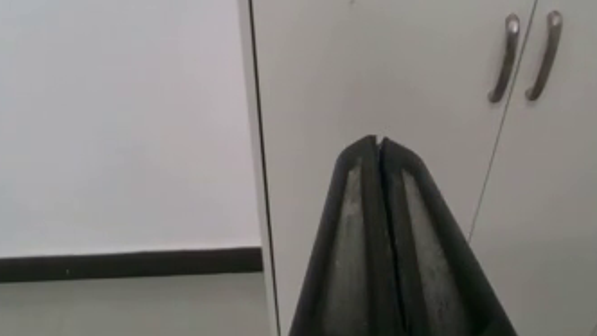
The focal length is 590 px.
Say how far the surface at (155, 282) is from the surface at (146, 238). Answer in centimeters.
11.0 cm
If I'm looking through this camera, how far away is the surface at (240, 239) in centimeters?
118.0 cm
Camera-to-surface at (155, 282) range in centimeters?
121.2 cm
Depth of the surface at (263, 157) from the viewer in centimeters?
60.6 cm
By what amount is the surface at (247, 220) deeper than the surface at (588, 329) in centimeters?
18.9 cm
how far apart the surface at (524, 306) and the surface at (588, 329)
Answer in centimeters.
16.1 cm
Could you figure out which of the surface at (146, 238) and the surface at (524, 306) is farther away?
The surface at (146, 238)
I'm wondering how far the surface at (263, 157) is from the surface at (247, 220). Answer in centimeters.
54.2 cm
